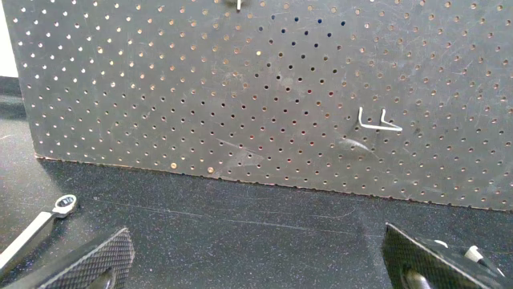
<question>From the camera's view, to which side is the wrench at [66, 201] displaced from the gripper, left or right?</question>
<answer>left</answer>
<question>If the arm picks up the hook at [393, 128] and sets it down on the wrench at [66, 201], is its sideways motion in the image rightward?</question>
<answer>no</answer>
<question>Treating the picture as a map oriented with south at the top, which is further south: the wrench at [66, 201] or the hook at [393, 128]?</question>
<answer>the hook</answer>
